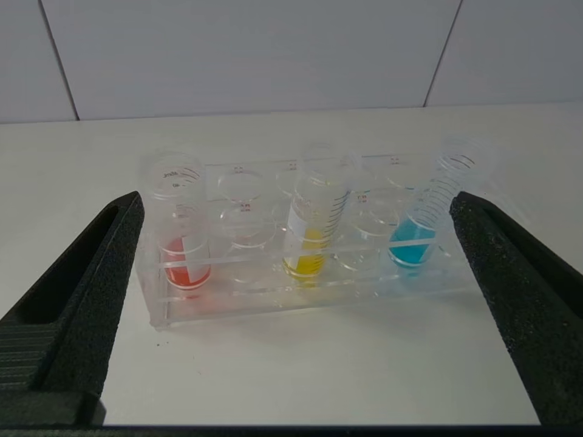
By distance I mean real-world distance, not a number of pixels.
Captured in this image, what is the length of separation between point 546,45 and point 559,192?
199 mm

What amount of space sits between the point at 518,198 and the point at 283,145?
23.8cm

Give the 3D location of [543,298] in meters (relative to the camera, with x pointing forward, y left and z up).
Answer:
(0.083, -0.051, -0.016)

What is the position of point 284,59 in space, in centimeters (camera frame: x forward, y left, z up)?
(41.8, 0.8, 17.1)

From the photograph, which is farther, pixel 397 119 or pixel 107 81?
pixel 397 119

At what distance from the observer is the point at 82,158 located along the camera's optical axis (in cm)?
37.0

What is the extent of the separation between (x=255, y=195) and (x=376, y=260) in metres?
0.121

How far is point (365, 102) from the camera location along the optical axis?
1.582 ft

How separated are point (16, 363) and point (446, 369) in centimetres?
25.8

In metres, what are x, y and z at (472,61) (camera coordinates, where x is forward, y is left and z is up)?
(0.475, -0.214, 0.186)

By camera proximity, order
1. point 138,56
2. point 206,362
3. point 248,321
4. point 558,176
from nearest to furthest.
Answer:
point 206,362, point 248,321, point 138,56, point 558,176

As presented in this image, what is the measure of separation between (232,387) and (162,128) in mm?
290

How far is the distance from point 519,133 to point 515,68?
85mm

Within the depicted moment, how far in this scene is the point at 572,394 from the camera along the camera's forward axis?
0.074 metres

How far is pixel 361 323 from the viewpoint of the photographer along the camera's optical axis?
278 mm

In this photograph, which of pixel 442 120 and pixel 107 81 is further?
pixel 442 120

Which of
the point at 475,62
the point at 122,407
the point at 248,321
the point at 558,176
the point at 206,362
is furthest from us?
the point at 475,62

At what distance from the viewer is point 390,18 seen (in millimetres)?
412

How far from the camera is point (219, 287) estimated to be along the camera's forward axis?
0.905ft

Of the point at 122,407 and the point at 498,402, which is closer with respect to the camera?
the point at 122,407

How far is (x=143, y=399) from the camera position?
8.86 inches

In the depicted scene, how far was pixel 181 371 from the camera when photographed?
0.239 m

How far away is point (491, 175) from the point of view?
16.32 inches
